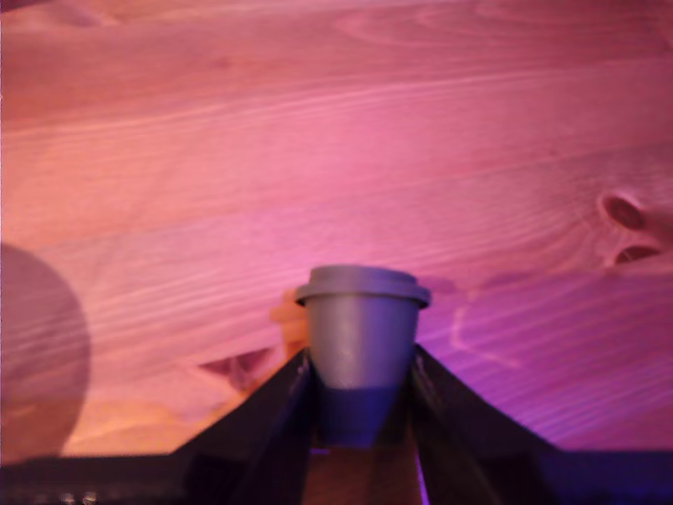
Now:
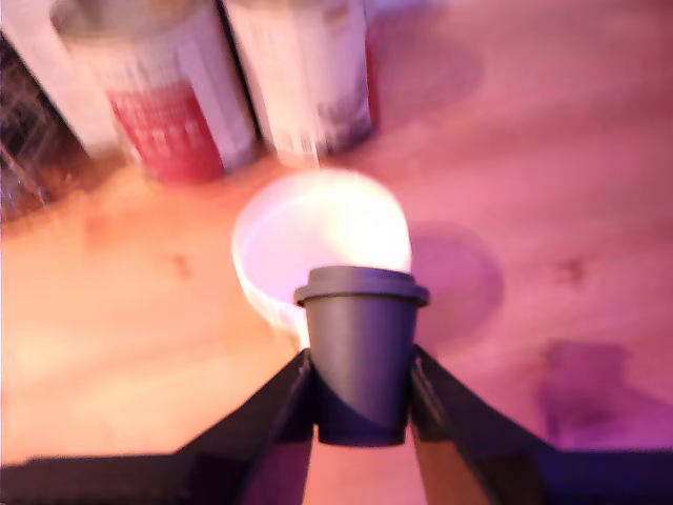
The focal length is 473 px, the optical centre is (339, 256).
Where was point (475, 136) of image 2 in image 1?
[128, 37]
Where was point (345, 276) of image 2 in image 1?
moved
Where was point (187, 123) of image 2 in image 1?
out of view
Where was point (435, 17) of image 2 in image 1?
out of view
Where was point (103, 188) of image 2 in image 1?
out of view
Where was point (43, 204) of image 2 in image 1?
out of view
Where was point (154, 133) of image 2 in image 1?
out of view
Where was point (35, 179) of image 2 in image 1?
out of view
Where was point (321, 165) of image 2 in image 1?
out of view
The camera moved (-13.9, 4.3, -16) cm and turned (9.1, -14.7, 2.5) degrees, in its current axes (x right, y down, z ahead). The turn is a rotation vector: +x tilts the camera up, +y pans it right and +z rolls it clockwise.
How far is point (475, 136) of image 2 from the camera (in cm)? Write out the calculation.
Match in image 1: (128, 37)
Lens distortion: small
Corrected for the turn = (128, 37) rotated by (-9.1, 14.7, -2.5) degrees = (262, 141)
Shift in x = 262 - 475 = -213 px
Pixels from centre = 262 - 339 = -77 px
Depth = (focal length * move right - pixels from centre * move ahead) / shift = (473 * (-13.9) - (-77) * (-16)) / (-213) = (-6574.7 - 1232) / (-213) = -7806.7 / (-213) = 36.7 cm
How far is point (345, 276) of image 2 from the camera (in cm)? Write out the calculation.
Match in image 1: it moved, so can't triangulate
Depth by eye: about 10.6 cm
